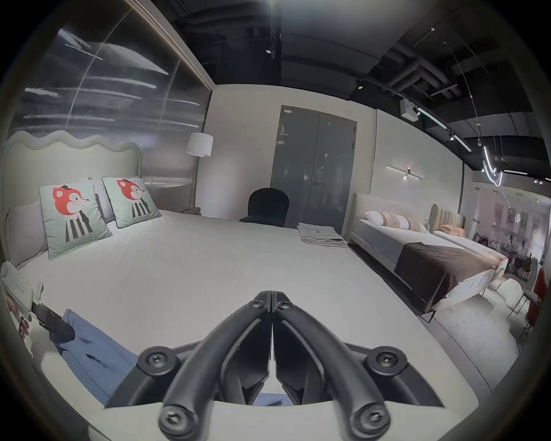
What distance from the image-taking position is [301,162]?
8.804ft

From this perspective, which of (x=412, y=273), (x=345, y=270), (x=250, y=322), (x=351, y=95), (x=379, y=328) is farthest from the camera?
(x=351, y=95)

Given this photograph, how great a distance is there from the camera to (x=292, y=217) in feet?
9.47

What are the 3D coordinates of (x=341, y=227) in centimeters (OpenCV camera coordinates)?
(123.6, 12.9, 293.0)

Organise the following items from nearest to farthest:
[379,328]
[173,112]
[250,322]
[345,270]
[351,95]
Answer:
[250,322], [379,328], [345,270], [173,112], [351,95]

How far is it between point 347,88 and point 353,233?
256.5 cm

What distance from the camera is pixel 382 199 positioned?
2630mm

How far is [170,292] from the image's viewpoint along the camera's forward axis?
0.38 m

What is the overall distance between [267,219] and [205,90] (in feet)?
8.63

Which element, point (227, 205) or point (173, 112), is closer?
point (173, 112)

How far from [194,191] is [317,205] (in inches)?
86.89

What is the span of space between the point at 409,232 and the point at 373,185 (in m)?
1.15

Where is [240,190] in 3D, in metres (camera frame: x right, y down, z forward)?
(-0.591, -0.510, 2.744)

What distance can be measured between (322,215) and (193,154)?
2.34m

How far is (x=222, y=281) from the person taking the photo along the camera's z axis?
499 mm

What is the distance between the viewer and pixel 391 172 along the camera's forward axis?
8.667 feet

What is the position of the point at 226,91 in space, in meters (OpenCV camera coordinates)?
(-0.916, -2.429, 2.381)

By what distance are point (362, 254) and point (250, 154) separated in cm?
243.4

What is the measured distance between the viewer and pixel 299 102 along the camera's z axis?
2.44 m

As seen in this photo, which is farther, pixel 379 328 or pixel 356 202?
pixel 356 202

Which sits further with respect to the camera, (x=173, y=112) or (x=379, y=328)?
(x=173, y=112)

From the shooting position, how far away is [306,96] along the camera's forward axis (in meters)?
2.41

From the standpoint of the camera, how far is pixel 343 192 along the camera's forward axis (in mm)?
2786
